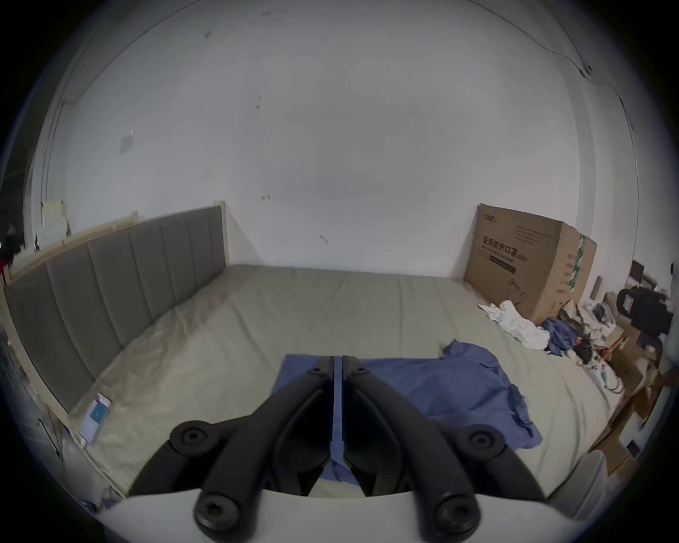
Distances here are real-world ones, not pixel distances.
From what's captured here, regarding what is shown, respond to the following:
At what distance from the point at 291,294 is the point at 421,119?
3.750ft

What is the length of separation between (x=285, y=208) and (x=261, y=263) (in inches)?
14.28

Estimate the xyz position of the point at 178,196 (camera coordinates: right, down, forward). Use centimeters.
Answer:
(-105.0, -49.7, 97.1)

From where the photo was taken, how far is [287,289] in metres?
0.87

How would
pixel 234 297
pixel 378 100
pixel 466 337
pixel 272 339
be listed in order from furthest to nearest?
pixel 378 100 > pixel 234 297 > pixel 466 337 > pixel 272 339

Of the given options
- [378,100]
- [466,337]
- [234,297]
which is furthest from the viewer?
[378,100]

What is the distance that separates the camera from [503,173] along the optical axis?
914 mm

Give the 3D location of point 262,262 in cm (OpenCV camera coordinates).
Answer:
(-46.5, -6.0, 115.4)

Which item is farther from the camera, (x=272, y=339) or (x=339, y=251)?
(x=339, y=251)

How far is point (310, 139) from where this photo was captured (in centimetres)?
90.6

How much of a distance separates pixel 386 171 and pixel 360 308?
724 mm

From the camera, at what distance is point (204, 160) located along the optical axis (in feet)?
2.97

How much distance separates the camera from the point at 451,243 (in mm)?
1106

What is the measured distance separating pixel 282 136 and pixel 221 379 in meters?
1.11

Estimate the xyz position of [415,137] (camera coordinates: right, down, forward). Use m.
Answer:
(0.412, -0.735, 0.885)

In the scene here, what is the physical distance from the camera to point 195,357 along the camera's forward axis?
42.3 cm

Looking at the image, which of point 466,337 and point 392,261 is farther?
point 392,261

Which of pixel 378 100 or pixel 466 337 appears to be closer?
pixel 466 337

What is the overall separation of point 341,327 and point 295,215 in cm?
69.2

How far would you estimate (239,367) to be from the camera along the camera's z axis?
0.43m

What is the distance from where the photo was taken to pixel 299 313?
695mm

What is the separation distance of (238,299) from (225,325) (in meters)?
0.18

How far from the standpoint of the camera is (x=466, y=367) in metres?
0.44
